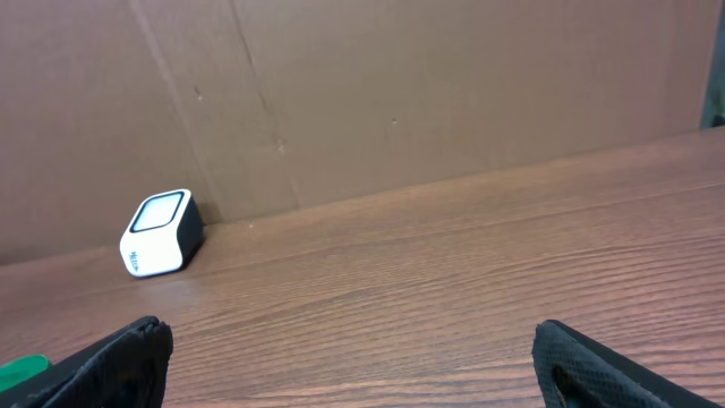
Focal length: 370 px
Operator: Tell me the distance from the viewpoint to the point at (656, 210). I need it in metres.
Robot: About 0.424 metres.
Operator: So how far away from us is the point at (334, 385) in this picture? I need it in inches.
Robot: About 12.1 inches.
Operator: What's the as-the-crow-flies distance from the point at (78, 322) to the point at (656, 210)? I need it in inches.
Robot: About 29.0 inches.
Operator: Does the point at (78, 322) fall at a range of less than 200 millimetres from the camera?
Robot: No.
